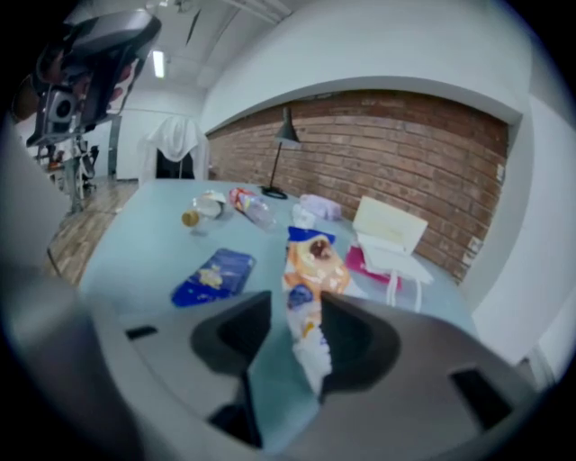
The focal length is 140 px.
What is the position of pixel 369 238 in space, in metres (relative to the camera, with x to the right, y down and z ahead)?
(0.164, 0.029, 0.268)

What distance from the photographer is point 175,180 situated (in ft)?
1.778

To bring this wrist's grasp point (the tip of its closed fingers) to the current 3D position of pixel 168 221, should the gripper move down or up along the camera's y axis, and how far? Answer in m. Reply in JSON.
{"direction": "up", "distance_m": 0.059}

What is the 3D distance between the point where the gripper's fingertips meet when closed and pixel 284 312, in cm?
4.4

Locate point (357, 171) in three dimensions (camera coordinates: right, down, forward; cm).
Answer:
(30.4, -25.1, 57.7)

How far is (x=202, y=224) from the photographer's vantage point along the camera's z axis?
24.1 centimetres

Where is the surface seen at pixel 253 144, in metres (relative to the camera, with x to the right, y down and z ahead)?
(-0.387, -0.783, 1.176)

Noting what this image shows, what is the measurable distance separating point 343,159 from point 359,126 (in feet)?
0.615

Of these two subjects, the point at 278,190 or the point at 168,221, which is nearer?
the point at 168,221

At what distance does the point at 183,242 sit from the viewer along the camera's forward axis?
0.175 metres

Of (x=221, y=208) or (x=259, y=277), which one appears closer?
(x=259, y=277)

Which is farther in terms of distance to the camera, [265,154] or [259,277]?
[265,154]

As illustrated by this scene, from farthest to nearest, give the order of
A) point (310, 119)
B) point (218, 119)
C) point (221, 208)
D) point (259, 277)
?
point (218, 119), point (310, 119), point (221, 208), point (259, 277)

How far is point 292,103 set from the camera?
31.20 inches

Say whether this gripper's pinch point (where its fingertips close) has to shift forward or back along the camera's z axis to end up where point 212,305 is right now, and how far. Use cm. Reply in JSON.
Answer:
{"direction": "back", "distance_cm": 4.1}

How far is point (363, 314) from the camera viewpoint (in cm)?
6.1

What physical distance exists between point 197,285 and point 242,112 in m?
1.599

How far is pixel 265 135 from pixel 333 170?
2.481 ft

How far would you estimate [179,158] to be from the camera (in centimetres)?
68.9

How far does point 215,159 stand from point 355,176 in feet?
7.891

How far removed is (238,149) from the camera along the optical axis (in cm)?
141.5

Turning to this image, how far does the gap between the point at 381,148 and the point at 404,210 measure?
0.288m

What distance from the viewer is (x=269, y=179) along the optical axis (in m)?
1.035

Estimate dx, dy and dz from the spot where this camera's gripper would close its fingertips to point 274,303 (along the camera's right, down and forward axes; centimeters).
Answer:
(-1.3, 3.3, 2.8)

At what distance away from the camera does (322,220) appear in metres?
0.492

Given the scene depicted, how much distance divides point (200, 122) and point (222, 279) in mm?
4763

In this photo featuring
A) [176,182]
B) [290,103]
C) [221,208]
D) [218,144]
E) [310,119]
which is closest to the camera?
[221,208]
